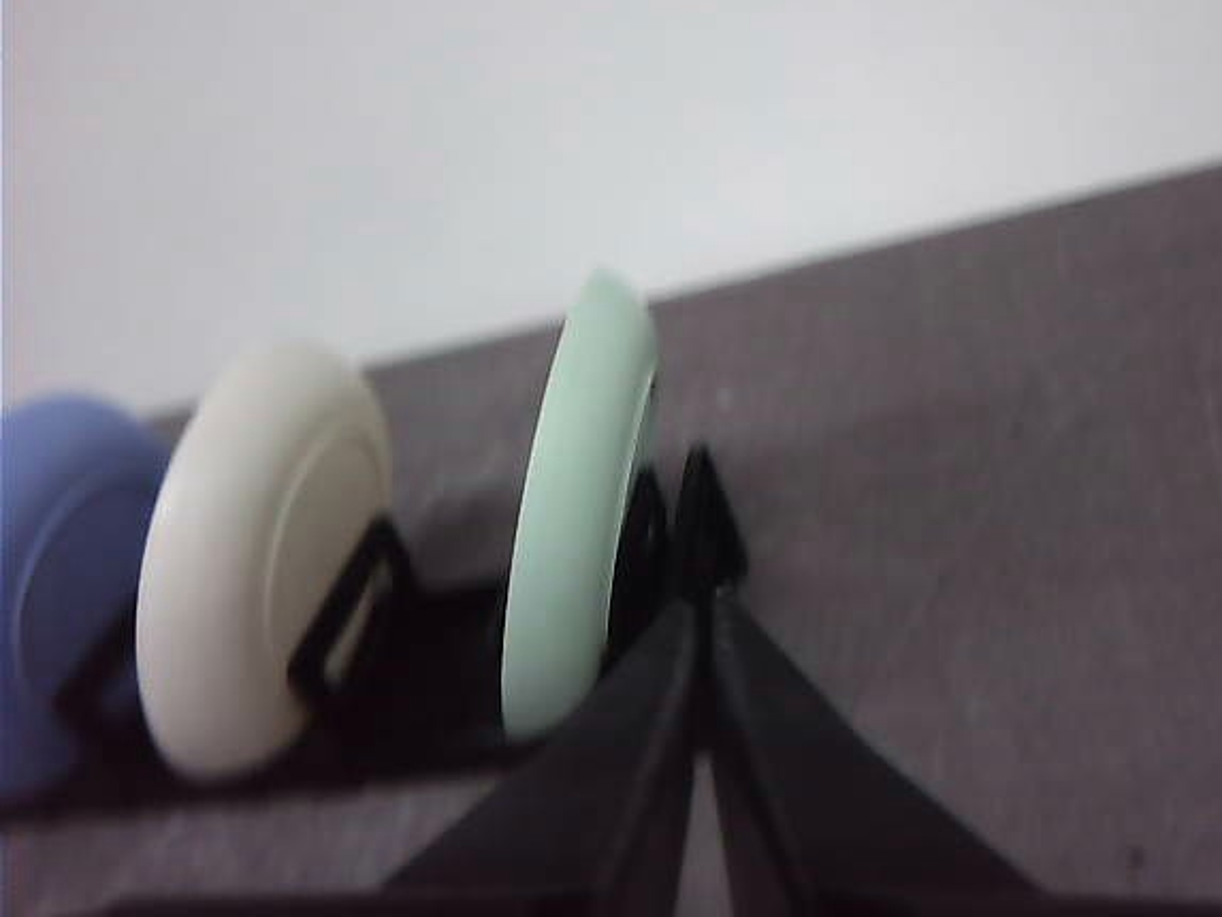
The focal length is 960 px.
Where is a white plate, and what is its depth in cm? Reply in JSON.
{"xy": [282, 463], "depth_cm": 38.8}
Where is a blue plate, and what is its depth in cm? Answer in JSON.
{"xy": [82, 470], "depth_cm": 43.9}
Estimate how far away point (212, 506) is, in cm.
35.7
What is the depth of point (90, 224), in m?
0.821
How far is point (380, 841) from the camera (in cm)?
41.2
